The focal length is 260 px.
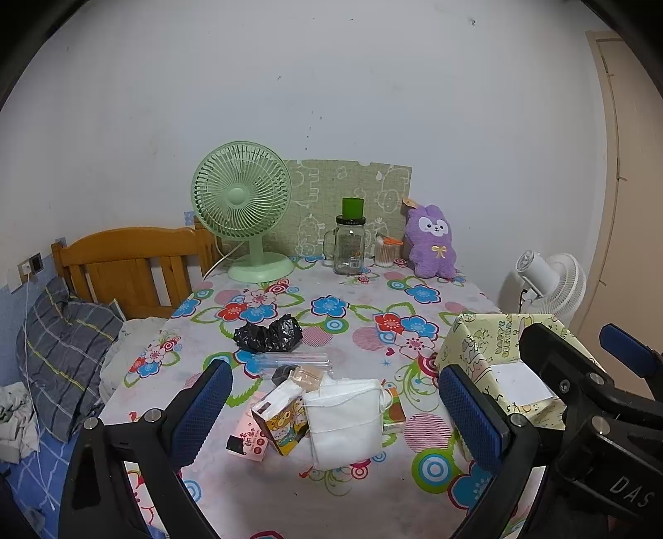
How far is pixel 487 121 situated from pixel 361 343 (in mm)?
797

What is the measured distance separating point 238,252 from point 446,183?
678 mm

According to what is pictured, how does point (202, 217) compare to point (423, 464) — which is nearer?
point (423, 464)

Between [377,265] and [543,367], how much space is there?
64.7 cm

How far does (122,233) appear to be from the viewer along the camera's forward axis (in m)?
0.641

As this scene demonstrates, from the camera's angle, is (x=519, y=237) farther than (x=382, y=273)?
Yes

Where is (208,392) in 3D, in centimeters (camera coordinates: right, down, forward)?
(-4.8, 3.9, 8.4)

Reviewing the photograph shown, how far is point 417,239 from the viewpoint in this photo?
2.131ft

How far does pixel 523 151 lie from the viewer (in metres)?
0.615

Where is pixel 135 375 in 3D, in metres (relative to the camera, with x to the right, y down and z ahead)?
(-0.305, 0.131, 0.287)

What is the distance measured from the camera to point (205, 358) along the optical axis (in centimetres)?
34.7

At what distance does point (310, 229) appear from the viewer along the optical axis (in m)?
0.731

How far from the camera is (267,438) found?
0.703 feet

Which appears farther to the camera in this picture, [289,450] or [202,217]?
[202,217]

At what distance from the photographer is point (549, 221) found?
2.377 feet

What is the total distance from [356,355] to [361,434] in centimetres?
16.7

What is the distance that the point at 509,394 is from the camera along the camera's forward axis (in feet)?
0.873
